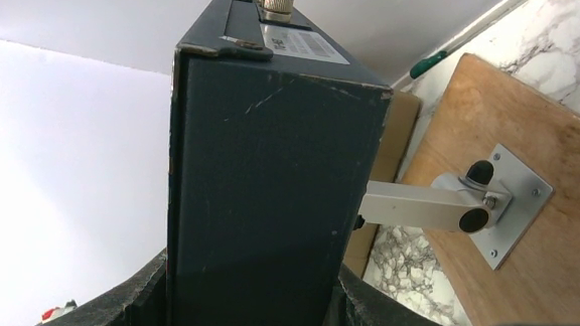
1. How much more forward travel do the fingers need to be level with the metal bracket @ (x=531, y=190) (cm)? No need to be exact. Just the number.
17
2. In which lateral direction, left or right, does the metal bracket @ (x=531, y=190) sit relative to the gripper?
right
